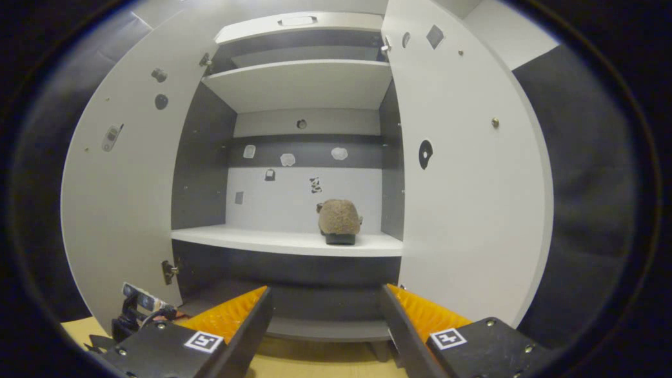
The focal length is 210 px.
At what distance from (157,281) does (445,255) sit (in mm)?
489

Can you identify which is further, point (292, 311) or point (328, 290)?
point (328, 290)

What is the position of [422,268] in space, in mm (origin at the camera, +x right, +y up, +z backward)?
(117, -117, -239)

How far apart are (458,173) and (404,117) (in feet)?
0.643

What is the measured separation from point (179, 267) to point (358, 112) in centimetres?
72.3

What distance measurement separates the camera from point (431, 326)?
7.5 cm

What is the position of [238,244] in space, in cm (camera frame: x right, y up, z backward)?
(-17.6, -11.2, -33.0)

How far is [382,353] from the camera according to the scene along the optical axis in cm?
29.0

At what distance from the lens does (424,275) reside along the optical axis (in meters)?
0.230

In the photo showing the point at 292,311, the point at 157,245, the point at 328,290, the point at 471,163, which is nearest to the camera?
the point at 471,163

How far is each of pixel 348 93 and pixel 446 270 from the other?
563 millimetres

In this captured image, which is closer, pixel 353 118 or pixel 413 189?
pixel 413 189

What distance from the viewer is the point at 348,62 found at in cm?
40.6

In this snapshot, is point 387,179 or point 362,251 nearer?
point 362,251

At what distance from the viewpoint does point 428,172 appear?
247mm

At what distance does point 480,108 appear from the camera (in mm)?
132

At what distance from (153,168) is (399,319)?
1.477 ft

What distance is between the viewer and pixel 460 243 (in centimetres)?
16.5

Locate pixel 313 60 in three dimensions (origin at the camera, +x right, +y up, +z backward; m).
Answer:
(-0.050, 0.359, -0.411)

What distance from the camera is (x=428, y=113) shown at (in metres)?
0.236

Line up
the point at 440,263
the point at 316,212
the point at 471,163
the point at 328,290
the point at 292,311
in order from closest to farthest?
the point at 471,163
the point at 440,263
the point at 292,311
the point at 328,290
the point at 316,212

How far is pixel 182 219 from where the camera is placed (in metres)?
0.392

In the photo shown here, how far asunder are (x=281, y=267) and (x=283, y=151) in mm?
414
